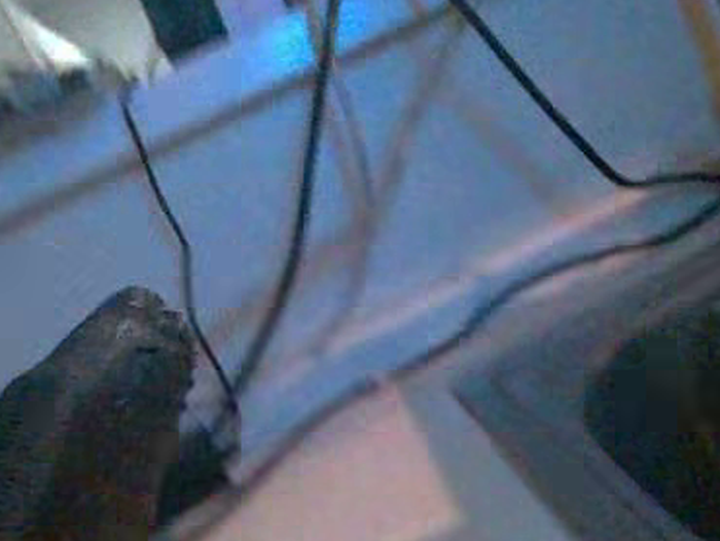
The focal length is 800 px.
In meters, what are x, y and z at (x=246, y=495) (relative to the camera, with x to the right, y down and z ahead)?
(-0.067, 0.132, 0.457)

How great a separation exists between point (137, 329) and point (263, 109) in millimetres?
409

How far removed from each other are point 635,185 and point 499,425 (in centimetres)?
17.4

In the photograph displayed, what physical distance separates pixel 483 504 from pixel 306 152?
0.739 feet

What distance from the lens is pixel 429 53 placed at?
497mm

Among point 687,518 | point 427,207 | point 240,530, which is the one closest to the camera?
point 687,518

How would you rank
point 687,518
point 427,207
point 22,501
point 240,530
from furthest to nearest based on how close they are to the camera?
point 427,207 → point 240,530 → point 687,518 → point 22,501

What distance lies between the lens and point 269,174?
1.604 feet

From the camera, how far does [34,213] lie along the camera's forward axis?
1.576 ft

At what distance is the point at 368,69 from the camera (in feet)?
1.622

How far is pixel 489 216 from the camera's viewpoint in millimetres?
528

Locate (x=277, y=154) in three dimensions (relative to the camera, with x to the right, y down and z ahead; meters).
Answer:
(-0.051, -0.070, 0.488)

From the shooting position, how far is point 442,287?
0.531 metres

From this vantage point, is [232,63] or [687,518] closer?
[687,518]

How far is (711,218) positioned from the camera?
1.721ft

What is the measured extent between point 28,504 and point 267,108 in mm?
438

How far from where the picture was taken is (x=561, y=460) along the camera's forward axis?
13.72 inches

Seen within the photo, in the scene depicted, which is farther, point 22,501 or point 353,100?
point 353,100

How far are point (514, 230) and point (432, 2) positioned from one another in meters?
0.158

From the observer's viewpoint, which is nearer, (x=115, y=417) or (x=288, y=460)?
(x=115, y=417)

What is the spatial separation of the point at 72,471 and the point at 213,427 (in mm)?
440

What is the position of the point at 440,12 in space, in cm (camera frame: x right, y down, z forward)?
(5.0, -16.0, 48.9)

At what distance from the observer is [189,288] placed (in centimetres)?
49.4
